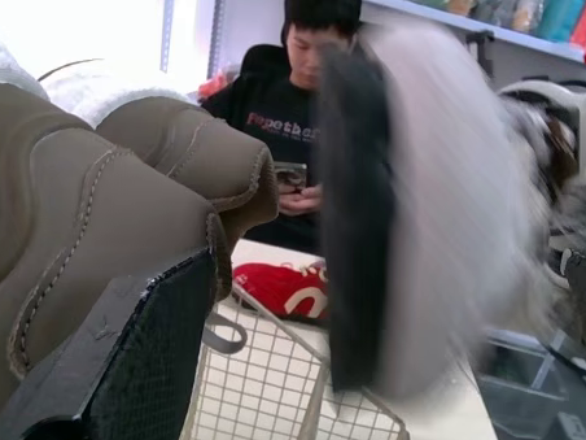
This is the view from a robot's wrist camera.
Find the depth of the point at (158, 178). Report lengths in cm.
Estimated at 12.2 cm.
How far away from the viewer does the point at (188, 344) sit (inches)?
Approximately 3.4 in.
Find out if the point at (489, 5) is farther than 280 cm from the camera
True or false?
False
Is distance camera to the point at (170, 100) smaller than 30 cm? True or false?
True
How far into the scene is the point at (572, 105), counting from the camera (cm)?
Looks like 23.1 cm.
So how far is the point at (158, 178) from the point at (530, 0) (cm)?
145.7 cm or so.
